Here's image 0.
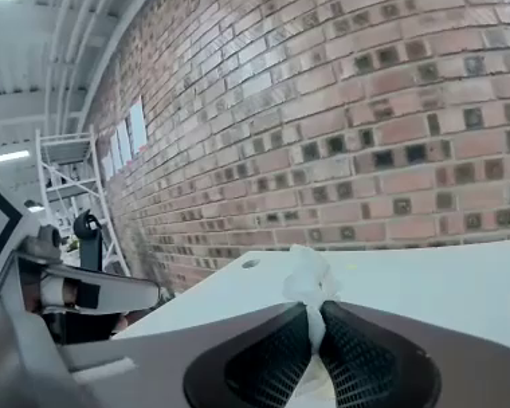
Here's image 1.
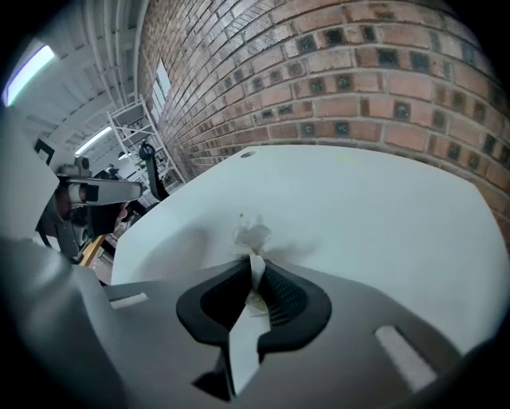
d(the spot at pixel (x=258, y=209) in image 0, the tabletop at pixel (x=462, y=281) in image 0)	0.593 metres
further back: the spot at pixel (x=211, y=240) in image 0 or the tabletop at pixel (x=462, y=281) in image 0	the spot at pixel (x=211, y=240) in image 0
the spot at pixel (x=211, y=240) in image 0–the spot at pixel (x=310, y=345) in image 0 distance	0.859 metres
